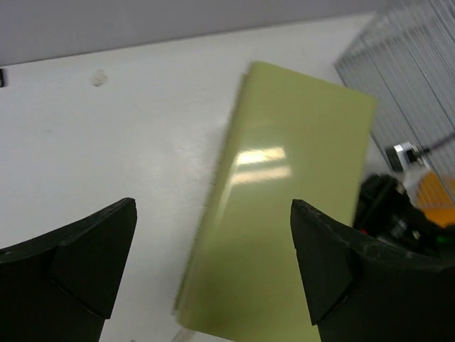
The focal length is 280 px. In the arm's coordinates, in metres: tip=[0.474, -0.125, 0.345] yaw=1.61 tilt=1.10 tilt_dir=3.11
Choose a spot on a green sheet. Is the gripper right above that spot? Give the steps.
Green sheet: at (297, 140)
Where the gripper would land: (197, 223)
Offset right in the image ≈ 0.095 m
Offset up in the image ≈ 0.077 m
Image right, in the arm's axes = (cos(yaw), sin(yaw)) = (cos(1.61), sin(1.61)) = (-0.039, 0.999)
Image up, in the arm's axes = (-sin(yaw), cos(yaw)) = (-0.999, -0.039)
Move = offset right · image right + offset up · image up = 0.095 · (-0.039, 0.999) + 0.077 · (-0.999, -0.039) = (-0.081, 0.092) m
Target = tip + move = (0.474, -0.125) + (-0.081, 0.092) = (0.393, -0.033) m
Length of the move = √((-0.081)² + 0.092²) = 0.123 m
Lined up (within 0.02 m)? 0.123 ≥ 0.02, so no
